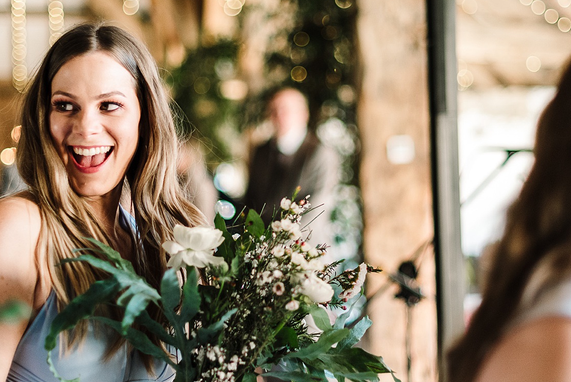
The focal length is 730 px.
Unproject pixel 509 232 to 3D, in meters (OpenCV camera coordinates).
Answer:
(0.26, 0.05, 0.86)

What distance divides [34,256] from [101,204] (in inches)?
8.9

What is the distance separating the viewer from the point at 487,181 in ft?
7.52

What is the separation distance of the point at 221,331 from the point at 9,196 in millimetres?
466

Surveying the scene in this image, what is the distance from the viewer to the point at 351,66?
388 centimetres

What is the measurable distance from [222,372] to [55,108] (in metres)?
0.59

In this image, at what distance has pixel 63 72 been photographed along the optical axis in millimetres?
1335

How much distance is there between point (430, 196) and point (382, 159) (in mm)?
322

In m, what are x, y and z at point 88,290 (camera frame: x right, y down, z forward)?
(-0.29, 0.15, 1.08)

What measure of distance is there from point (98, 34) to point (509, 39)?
333 inches

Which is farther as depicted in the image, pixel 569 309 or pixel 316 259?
pixel 316 259

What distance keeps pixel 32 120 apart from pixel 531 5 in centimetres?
898

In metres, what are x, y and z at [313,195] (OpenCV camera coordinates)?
(0.14, 0.02, 3.67)

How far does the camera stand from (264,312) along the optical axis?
116 cm

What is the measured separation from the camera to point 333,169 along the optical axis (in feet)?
12.4

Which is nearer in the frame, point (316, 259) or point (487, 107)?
point (316, 259)

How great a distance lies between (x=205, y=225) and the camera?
57.3 inches

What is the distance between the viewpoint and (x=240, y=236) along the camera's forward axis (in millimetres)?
1237

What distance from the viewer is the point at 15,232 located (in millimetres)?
1210

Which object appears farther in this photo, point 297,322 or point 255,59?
point 255,59

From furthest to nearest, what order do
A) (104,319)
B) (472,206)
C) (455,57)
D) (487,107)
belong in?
1. (487,107)
2. (472,206)
3. (455,57)
4. (104,319)

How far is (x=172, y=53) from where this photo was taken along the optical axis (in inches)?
389

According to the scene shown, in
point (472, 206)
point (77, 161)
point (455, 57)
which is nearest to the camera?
point (77, 161)
